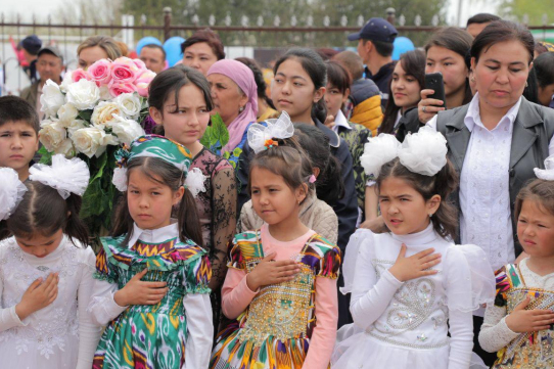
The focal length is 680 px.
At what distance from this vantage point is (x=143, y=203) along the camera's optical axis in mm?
3023

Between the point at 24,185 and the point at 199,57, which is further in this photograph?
the point at 199,57

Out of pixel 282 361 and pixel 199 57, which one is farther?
pixel 199 57

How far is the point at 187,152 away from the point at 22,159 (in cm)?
117

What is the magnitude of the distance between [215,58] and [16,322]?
3031 millimetres

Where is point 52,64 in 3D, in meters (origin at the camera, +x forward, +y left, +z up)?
(6.96, 2.32, 1.23)

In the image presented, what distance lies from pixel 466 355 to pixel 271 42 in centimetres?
1744

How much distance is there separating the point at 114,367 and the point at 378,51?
4530mm

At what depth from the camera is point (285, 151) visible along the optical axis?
3212mm

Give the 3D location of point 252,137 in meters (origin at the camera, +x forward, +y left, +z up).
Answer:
(3.32, 0.12, 0.23)

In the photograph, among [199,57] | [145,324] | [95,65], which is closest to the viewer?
[145,324]

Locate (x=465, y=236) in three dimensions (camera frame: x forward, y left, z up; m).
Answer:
(3.36, -0.93, -0.26)

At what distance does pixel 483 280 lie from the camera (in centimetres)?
299

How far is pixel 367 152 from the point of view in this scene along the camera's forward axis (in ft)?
10.4

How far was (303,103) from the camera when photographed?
4212 mm

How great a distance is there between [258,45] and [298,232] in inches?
618

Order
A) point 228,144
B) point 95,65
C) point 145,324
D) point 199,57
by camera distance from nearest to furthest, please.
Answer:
point 145,324
point 95,65
point 228,144
point 199,57

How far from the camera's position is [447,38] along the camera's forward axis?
432cm

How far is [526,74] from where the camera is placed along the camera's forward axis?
3.33m

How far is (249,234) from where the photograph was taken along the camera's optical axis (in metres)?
3.28

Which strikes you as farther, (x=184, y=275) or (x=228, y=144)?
(x=228, y=144)

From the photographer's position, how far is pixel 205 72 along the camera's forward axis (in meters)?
5.44

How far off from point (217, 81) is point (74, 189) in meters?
1.59
